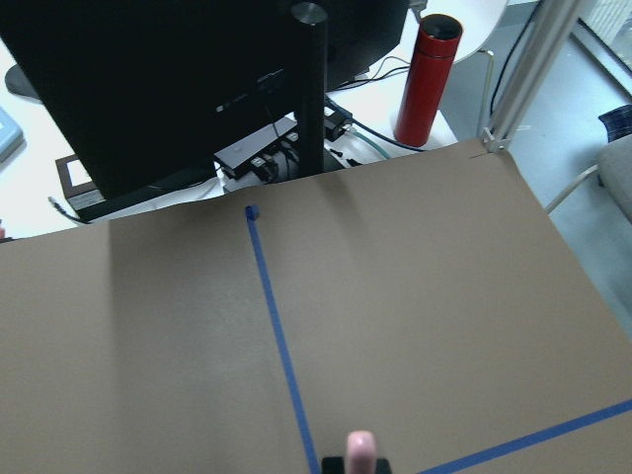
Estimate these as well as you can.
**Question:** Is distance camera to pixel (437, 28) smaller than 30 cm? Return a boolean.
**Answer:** False

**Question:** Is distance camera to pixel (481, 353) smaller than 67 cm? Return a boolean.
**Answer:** True

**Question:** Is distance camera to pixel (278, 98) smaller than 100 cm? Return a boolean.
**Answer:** True

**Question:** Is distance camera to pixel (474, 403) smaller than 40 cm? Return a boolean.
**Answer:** False

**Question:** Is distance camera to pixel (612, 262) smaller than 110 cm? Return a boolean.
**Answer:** False

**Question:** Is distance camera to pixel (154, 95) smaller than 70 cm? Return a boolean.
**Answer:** True

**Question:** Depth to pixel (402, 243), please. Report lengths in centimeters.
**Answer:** 60.0 cm.

